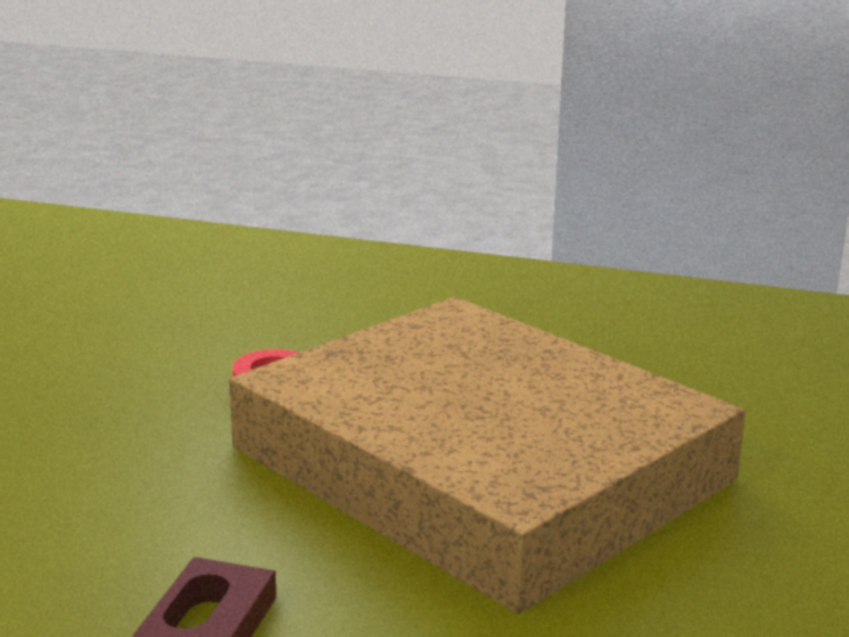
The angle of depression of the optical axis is 23 degrees.
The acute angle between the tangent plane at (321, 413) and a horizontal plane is 0 degrees.
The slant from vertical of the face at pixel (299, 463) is 0 degrees.
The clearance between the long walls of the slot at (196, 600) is 0.024 meters.
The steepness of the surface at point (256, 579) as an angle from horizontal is 0 degrees.
